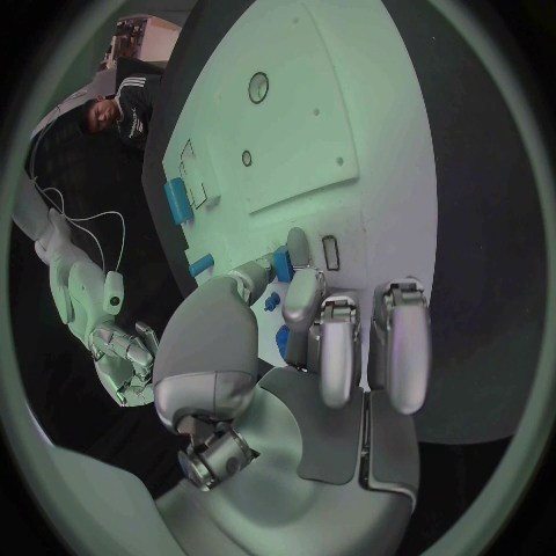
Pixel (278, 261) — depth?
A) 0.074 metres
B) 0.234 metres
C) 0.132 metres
C
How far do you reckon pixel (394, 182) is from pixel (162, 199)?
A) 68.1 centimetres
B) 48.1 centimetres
B
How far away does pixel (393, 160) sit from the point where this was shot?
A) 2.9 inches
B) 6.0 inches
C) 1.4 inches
A
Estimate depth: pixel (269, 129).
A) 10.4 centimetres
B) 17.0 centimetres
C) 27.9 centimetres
A
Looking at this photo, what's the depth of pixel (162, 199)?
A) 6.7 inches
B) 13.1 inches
B
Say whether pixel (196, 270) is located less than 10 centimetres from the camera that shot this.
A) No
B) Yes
A
